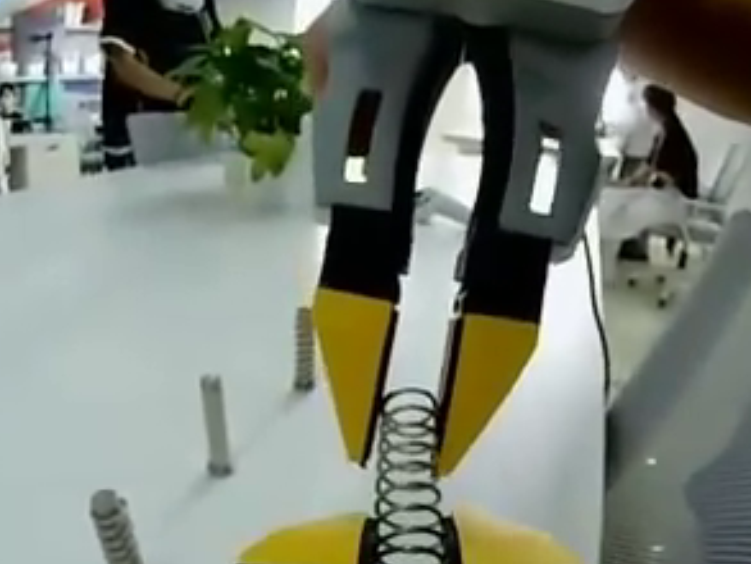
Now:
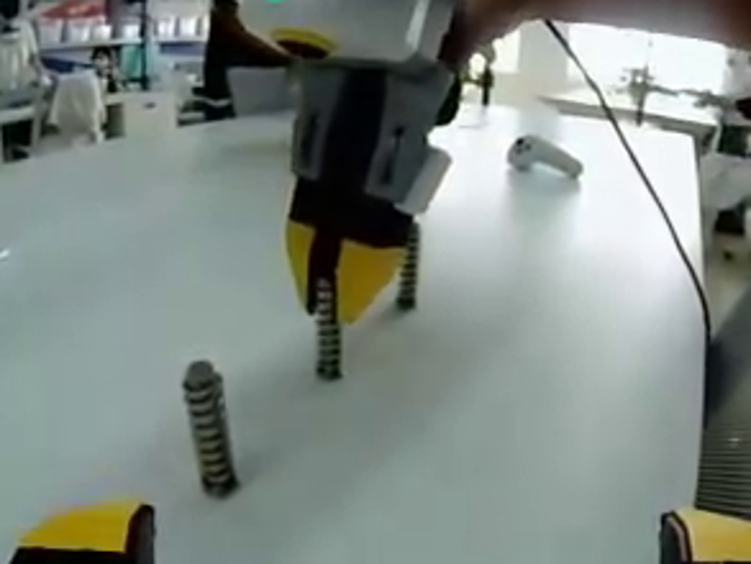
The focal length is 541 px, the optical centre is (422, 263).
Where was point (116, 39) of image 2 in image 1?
[21, 77]
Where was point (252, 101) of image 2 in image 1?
[152, 149]
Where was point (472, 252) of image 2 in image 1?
hidden
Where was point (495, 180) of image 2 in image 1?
hidden
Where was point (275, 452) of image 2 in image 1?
[180, 559]
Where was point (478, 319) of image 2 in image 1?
hidden
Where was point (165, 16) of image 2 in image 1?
[69, 54]
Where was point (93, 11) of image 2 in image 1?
out of view
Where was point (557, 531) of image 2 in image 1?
out of view
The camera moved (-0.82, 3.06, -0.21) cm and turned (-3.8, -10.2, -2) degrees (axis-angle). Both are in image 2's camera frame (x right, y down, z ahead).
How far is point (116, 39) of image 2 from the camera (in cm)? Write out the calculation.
Match in image 1: (21, 77)
Lens distortion: too large to triangulate
Depth by eye ≈ 375.3 cm
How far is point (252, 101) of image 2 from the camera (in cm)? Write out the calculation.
Match in image 1: (152, 149)
Lens distortion: too large to triangulate
Depth by eye ≈ 143.9 cm
